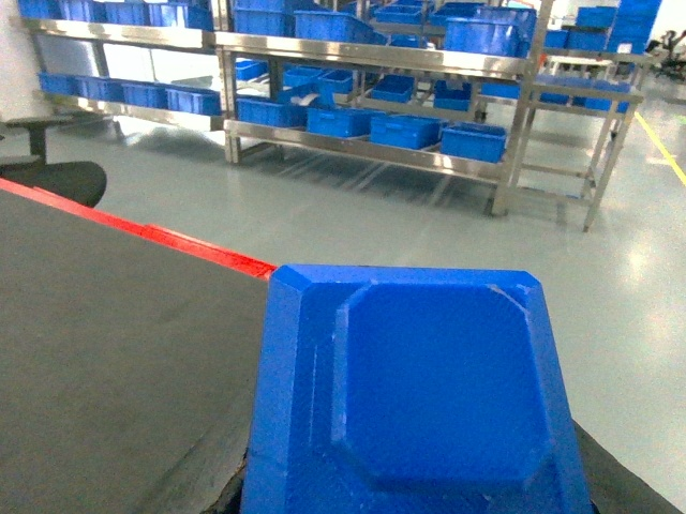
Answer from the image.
chunky blue plastic block visible? Return JSON.
=> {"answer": true}
